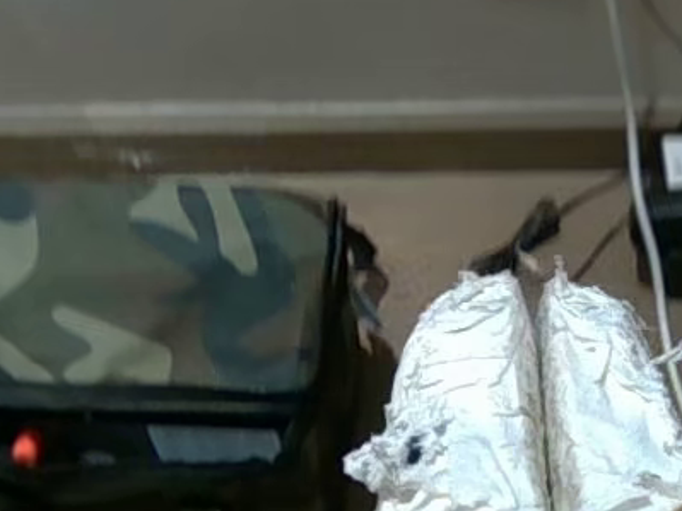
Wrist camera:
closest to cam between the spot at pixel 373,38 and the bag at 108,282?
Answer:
the bag at 108,282
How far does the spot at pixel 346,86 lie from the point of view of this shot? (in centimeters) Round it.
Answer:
102 cm
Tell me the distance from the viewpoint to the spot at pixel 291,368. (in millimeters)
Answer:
708 mm
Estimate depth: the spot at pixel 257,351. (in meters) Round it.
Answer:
0.72 m
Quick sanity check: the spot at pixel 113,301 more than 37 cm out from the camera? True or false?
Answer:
true
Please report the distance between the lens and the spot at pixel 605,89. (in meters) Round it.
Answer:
0.99 m
